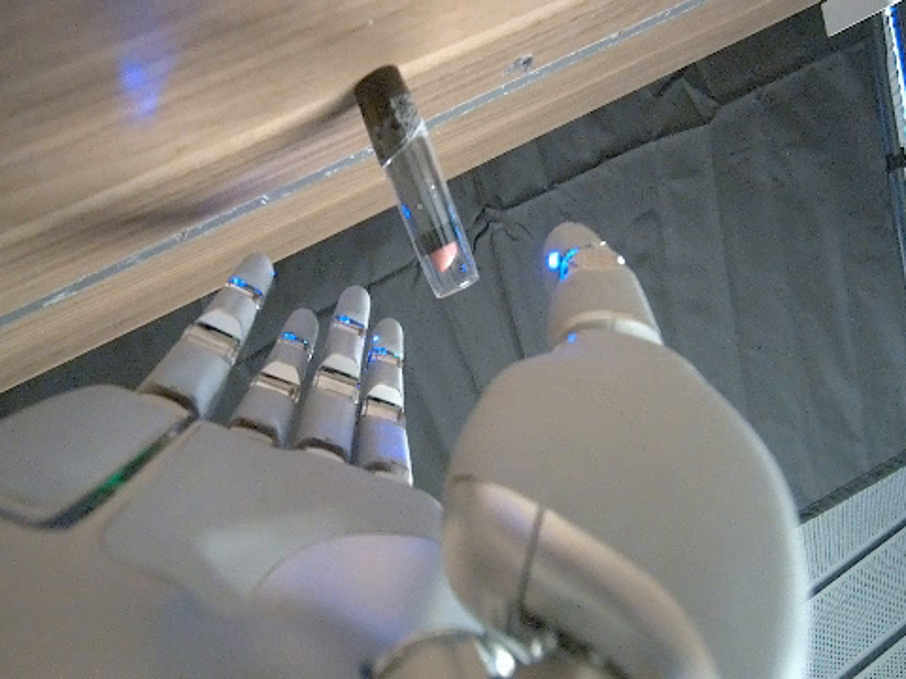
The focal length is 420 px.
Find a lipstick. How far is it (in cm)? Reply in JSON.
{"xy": [419, 180], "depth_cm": 15.1}
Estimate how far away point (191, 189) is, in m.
0.168
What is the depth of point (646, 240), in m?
0.680
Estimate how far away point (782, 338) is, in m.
0.752
